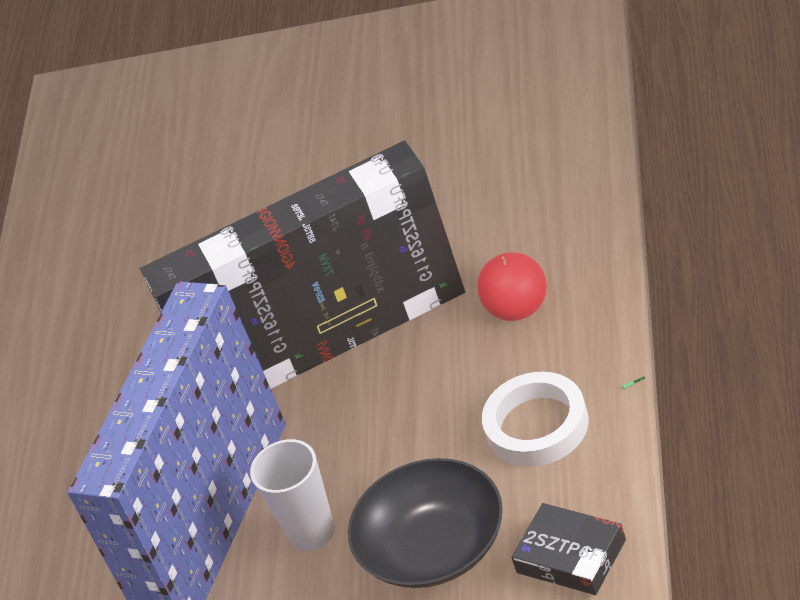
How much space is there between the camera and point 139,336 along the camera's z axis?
8.443 ft

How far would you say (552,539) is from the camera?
2.195m

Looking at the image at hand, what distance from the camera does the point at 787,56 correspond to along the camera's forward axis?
12.948 feet

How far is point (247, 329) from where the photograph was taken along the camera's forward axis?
7.877ft

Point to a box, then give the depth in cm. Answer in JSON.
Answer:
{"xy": [326, 263], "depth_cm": 238.9}

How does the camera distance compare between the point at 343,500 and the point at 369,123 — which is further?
the point at 369,123

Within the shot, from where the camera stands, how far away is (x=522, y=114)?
2.672 metres

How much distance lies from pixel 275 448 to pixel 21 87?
231.9 cm

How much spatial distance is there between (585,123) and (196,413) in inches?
25.54

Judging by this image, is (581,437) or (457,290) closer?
(581,437)

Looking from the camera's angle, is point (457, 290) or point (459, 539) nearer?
point (459, 539)

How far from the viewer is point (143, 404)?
2.187 metres

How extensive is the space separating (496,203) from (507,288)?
205mm

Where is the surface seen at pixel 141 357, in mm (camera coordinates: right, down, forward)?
(-250, 56, 2233)

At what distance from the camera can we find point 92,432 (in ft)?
8.160

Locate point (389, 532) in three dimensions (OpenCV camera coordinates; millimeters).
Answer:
(-10, 229, 2277)

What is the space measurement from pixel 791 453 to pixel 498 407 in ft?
3.683

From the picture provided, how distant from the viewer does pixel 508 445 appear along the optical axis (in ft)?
7.527
